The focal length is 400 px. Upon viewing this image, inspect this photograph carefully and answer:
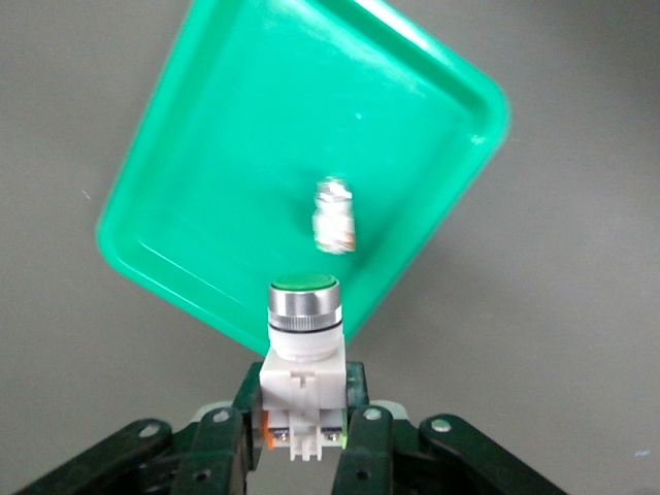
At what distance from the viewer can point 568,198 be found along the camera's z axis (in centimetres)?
36.5

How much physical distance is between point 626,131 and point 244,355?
0.433m

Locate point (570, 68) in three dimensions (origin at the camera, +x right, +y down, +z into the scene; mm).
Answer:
(197, -152, 328)

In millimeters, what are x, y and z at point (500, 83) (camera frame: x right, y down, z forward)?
(142, -143, 337)

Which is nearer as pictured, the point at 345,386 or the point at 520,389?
the point at 345,386

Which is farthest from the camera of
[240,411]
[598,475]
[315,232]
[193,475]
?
[598,475]

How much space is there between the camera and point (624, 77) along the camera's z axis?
12.88 inches

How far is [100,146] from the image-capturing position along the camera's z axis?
383 mm

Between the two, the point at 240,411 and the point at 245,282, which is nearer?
the point at 240,411

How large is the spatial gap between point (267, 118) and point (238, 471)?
31.5 centimetres

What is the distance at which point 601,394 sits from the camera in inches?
17.18

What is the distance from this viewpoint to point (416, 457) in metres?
0.106

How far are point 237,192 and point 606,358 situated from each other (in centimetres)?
42.0

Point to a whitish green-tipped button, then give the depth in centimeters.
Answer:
(301, 341), 14.0 centimeters

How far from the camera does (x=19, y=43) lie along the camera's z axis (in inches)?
14.01

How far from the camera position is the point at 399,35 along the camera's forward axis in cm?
31.0

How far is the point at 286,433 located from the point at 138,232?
0.329 m

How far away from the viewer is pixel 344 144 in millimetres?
363
